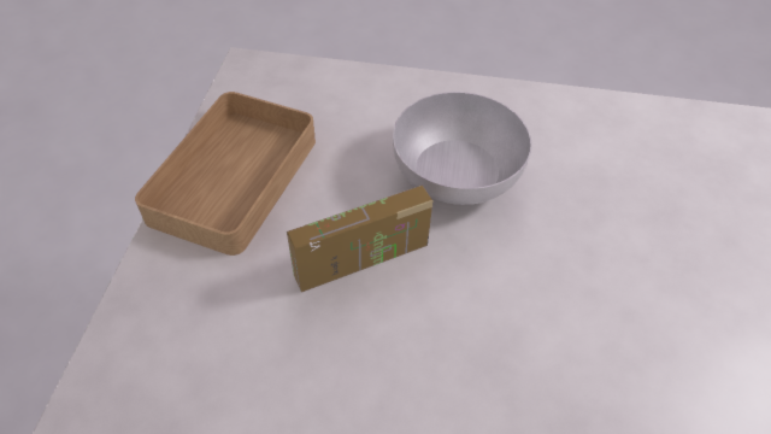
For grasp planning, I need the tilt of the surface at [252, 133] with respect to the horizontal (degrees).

0

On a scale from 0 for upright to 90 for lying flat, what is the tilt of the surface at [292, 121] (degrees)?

0

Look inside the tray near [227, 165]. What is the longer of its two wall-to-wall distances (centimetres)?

15.7

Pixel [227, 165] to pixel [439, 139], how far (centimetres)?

20.9

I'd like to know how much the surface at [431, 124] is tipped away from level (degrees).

52

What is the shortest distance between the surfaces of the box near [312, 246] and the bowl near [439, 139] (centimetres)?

1.7

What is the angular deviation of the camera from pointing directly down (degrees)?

39

